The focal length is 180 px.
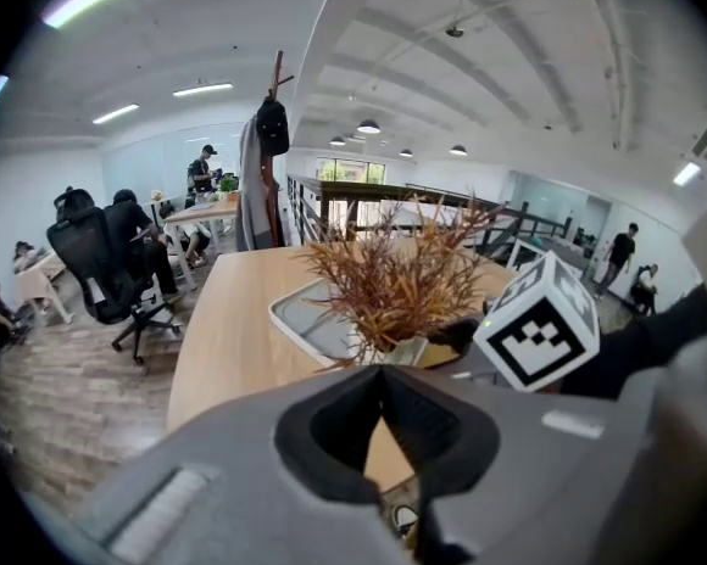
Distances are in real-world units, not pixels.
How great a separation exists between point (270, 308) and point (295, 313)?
0.189 feet

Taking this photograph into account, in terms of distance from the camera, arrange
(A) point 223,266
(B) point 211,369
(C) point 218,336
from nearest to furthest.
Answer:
(B) point 211,369 → (C) point 218,336 → (A) point 223,266

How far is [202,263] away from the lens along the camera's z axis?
205.0 centimetres

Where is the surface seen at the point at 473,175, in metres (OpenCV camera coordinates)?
(3.851, -3.506, 4.714)

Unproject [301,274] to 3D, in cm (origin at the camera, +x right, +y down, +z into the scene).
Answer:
(-16.3, -2.5, 57.5)

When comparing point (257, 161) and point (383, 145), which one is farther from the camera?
point (383, 145)

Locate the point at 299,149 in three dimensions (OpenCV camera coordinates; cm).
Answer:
(-185.1, -429.1, 510.8)

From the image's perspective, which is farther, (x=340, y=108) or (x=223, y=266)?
(x=340, y=108)

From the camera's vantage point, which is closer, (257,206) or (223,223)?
(257,206)

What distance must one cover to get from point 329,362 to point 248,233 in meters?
0.919

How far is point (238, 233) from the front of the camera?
939 mm

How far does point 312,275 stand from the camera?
575 mm

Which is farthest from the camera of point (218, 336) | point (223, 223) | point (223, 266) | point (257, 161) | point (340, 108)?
point (340, 108)

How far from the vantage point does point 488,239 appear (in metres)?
1.599

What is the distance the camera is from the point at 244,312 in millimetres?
417

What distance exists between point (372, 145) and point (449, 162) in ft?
8.799

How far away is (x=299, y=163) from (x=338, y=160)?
1.289m

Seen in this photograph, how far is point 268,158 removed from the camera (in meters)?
0.822

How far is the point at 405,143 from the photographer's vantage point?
525.7 cm

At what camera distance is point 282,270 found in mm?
588

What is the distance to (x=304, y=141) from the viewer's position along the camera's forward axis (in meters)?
5.024

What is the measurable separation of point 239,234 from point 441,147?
272.36 inches

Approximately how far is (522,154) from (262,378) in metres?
7.075
